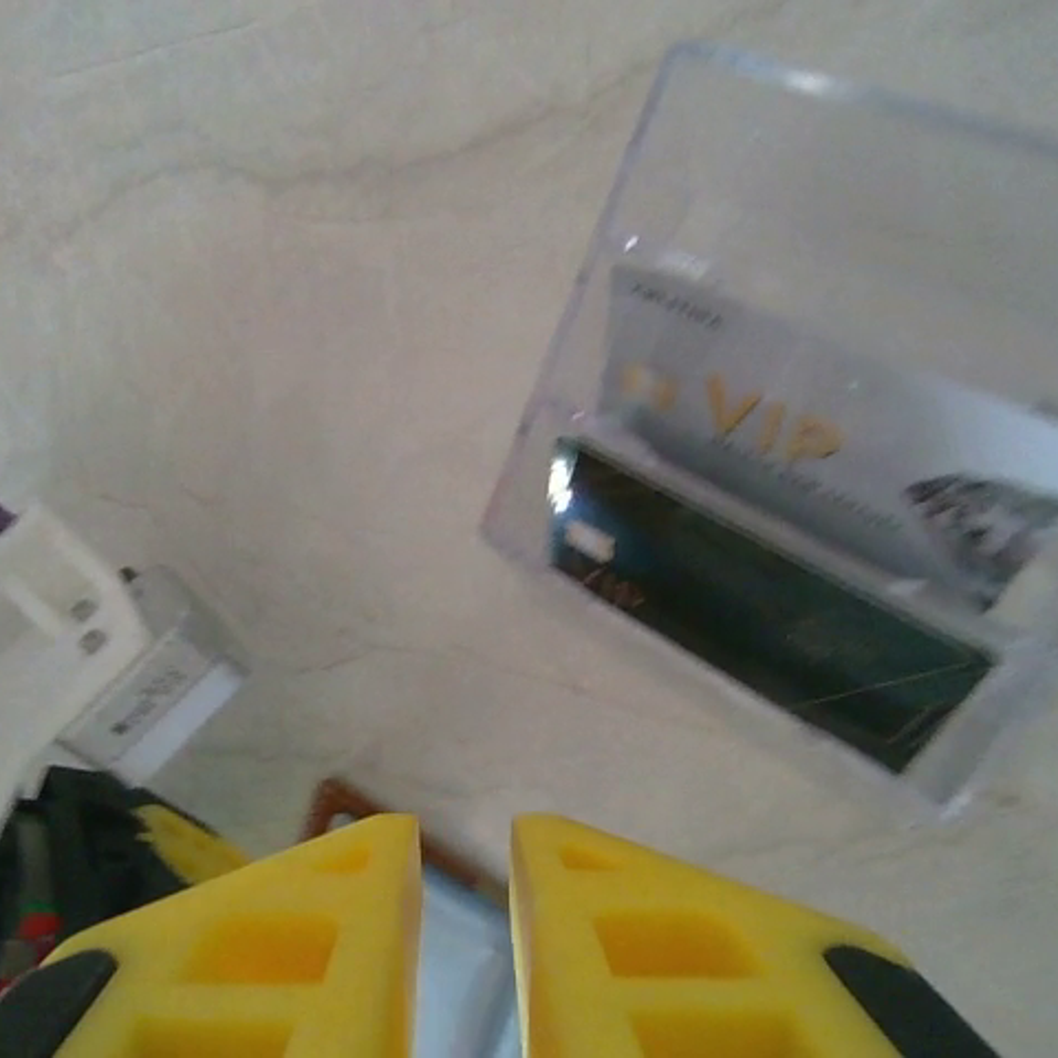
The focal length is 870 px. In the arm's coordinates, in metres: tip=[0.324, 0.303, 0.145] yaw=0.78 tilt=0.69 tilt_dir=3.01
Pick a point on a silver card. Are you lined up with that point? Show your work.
Silver card: at (814, 441)
Where the gripper would land if lowered straight down: (709, 707)
Offset right in the image ≈ 0.030 m
Offset up in the image ≈ 0.055 m
Image right, in the arm's axes = (cos(yaw), sin(yaw)) = (cos(0.78), sin(0.78)) = (0.711, 0.703)
Image up, in the arm's axes = (-sin(yaw), cos(yaw)) = (-0.703, 0.711)
Move = offset right * image right + offset up * image up = 0.030 * (0.711, 0.703) + 0.055 * (-0.703, 0.711) = (-0.017, 0.060) m
Goal = tip + move = (0.324, 0.303) + (-0.017, 0.060) = (0.307, 0.363) m
Distance to move = sqrt((-0.017)^2 + 0.060^2) = 0.062 m
Lined up (within 0.02 m)? 0.062 >= 0.02, so no
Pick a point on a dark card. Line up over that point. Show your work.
Dark card: at (770, 629)
Where the gripper would land if lowered straight down: (709, 707)
Offset right in the image ≈ 0.020 m
Offset up in the image ≈ 0.021 m
Image right, in the arm's axes = (cos(yaw), sin(yaw)) = (cos(0.78), sin(0.78)) = (0.711, 0.703)
Image up, in the arm's axes = (-sin(yaw), cos(yaw)) = (-0.703, 0.711)
Move = offset right * image right + offset up * image up = 0.020 * (0.711, 0.703) + 0.021 * (-0.703, 0.711) = (-0.001, 0.029) m
Goal = tip + move = (0.324, 0.303) + (-0.001, 0.029) = (0.323, 0.332) m
Distance to move = sqrt((-0.001)^2 + 0.029^2) = 0.029 m
Lined up to begin with (within 0.02 m)? 0.029 >= 0.02, so no
